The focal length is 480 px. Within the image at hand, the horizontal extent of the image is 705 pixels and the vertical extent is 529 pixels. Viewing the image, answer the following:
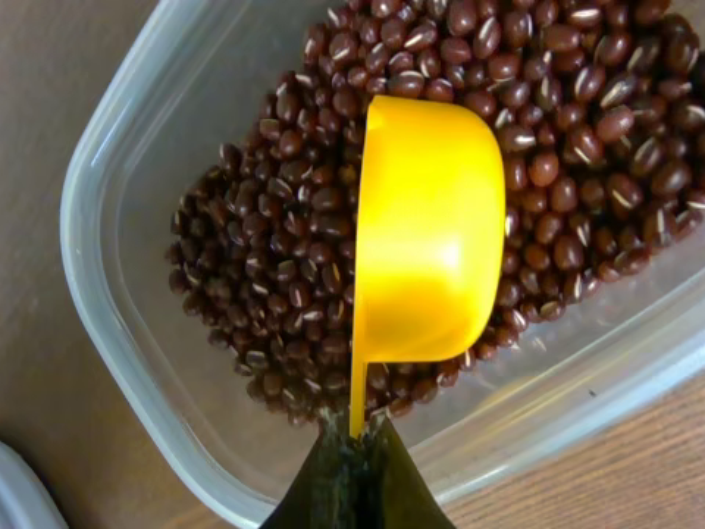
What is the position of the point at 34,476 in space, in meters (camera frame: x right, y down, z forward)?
(-0.183, 0.122, 0.278)

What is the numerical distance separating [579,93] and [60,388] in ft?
0.941

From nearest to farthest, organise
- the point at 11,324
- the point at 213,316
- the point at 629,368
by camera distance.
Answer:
the point at 629,368, the point at 213,316, the point at 11,324

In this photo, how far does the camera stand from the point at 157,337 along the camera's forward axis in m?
0.133

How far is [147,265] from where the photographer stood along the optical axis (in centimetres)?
13.8

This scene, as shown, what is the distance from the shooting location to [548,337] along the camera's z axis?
115 millimetres

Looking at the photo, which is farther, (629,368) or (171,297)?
(171,297)

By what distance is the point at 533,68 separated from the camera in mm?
101

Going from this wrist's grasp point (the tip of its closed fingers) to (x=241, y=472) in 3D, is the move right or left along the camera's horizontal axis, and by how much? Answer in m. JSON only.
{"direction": "left", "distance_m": 0.030}

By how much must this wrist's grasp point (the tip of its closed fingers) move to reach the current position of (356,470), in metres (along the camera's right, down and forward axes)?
(-0.002, -0.002, -0.020)

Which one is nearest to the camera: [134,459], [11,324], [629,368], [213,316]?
[629,368]

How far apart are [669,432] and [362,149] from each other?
0.402ft

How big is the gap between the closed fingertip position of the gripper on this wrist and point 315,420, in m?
0.048

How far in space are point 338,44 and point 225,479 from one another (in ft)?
0.363

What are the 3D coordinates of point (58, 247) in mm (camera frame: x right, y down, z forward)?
(-152, -9, 250)

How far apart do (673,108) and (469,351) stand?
0.234 feet

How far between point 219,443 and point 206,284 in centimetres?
4.5

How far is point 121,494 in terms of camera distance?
0.255 meters

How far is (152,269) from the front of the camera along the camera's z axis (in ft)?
0.456

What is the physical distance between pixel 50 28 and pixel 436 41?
21.2 centimetres

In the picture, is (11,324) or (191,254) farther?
(11,324)

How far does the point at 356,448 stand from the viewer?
7.7cm

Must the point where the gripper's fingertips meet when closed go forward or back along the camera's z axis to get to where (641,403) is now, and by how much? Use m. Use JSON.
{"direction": "back", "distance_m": 0.019}

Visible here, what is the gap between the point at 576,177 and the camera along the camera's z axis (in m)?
0.104

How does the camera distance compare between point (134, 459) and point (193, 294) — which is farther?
point (134, 459)

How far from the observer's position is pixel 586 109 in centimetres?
9.9

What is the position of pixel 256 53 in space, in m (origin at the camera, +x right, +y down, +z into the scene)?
(-0.024, -0.052, 0.118)
